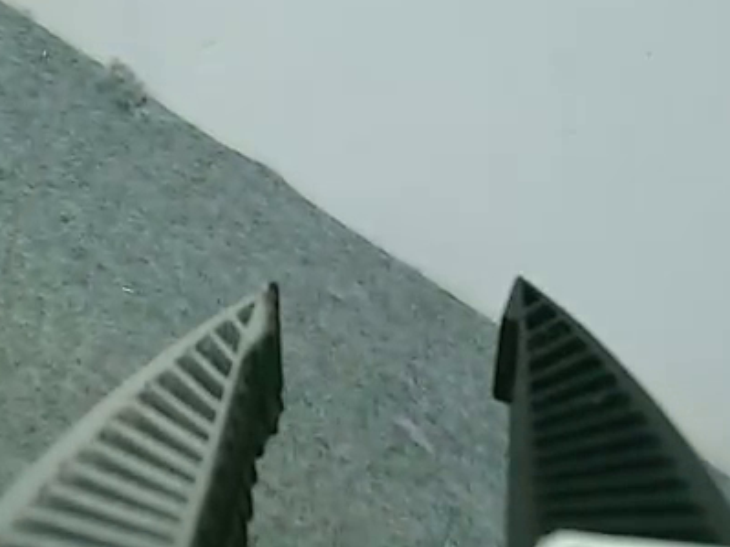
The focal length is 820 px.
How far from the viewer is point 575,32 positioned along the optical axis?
1.486 feet

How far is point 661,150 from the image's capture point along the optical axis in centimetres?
46.6

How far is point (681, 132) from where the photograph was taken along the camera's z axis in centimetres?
45.7

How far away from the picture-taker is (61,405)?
1.094 ft

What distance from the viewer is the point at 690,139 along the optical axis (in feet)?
1.502

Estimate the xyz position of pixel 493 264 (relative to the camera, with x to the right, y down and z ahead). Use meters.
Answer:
(0.084, -0.006, 0.538)

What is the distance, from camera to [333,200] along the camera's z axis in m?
0.557

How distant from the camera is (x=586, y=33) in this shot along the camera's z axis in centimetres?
45.1

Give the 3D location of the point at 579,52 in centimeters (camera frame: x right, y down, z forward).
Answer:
(12.0, -12.4, 45.7)

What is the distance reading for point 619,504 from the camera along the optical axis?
8.9cm

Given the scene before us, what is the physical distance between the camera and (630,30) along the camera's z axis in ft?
1.452
